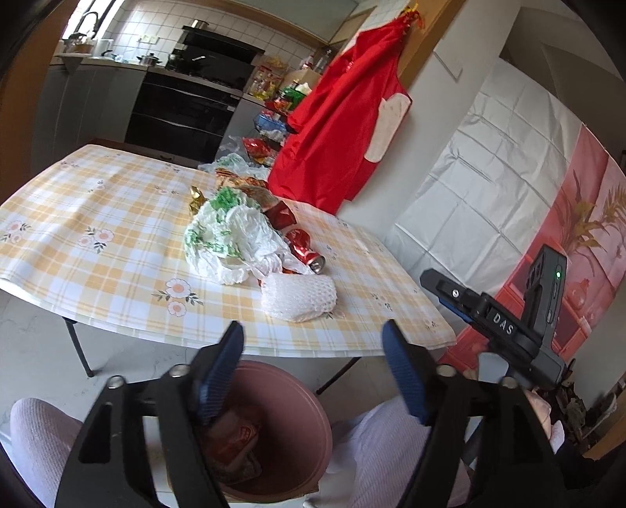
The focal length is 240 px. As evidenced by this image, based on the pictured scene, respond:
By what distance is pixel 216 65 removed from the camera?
1.610 meters

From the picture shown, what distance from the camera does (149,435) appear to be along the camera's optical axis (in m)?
0.415

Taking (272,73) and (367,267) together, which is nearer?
(367,267)

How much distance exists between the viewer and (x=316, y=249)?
25.07 inches

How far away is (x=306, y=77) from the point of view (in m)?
1.405

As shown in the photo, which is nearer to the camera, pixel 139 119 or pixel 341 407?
pixel 341 407

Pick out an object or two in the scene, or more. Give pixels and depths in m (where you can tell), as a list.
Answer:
- crumpled white-and-green plastic bag [231,234]: 0.379 m
- red apron [336,129]: 0.709 m
- pink bin [305,410]: 0.395 m
- crushed red can [305,250]: 0.485 m
- white foam net [299,299]
- red wrapper [234,434]: 0.409 m

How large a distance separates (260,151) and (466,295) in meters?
1.584

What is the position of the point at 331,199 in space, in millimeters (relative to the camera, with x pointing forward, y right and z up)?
(872, 73, 222)

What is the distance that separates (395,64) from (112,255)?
0.982 meters

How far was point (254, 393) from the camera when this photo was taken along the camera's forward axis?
0.430 metres

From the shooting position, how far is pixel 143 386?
2.59 inches

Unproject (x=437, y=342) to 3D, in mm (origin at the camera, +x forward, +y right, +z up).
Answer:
(560, 341, -225)

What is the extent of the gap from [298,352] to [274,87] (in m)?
2.303

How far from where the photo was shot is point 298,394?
1.327 feet

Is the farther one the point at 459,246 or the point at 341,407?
the point at 459,246

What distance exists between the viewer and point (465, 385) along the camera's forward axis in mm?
66

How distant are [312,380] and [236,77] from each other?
2.546 meters
